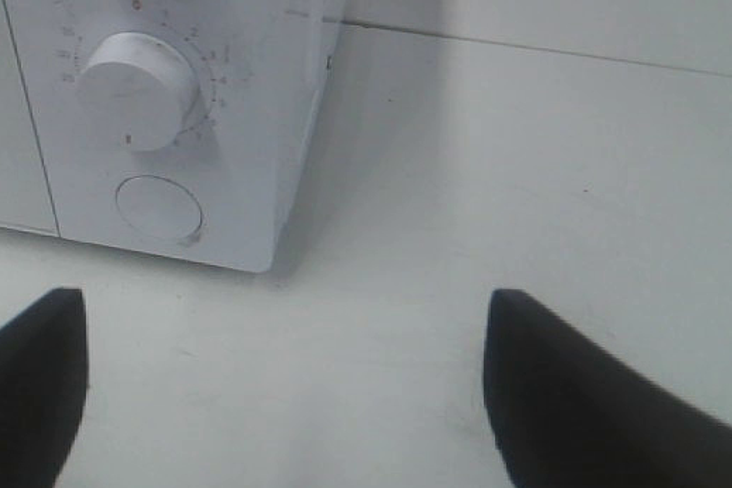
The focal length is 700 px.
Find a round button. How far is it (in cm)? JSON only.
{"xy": [160, 212], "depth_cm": 28.3}
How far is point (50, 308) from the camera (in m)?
0.106
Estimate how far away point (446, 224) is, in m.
0.350
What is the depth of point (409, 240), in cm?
34.0
